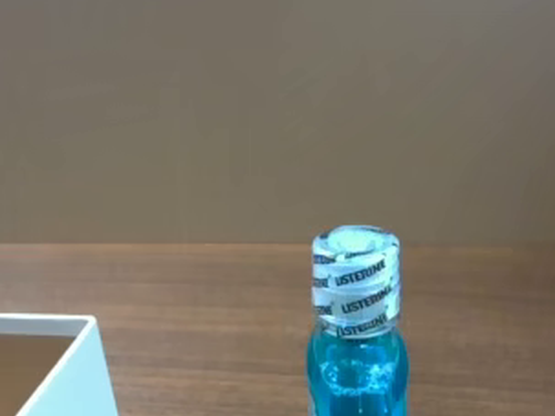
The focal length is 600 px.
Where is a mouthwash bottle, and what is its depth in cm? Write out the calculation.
Location: (358, 354)
Endpoints: (310, 408), (405, 408)
Size in the image = 405 - 310 = 95 px
Physical size ≈ 3.3 cm
Distance from the camera = focal length · physical size / size in the image = 600 · 3.3 / 95 = 20.8 cm
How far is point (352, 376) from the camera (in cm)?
19.6
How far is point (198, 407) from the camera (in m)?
0.403
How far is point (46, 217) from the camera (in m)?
0.672
